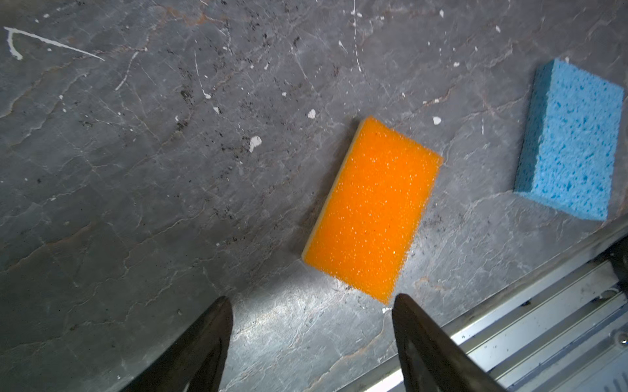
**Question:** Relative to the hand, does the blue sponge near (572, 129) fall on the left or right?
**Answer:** right

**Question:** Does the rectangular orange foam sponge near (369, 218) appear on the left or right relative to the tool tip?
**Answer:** right

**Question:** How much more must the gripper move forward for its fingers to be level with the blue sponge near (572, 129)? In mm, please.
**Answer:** 131 mm

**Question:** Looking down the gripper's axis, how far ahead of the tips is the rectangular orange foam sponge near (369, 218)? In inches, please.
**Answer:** 2.9 in

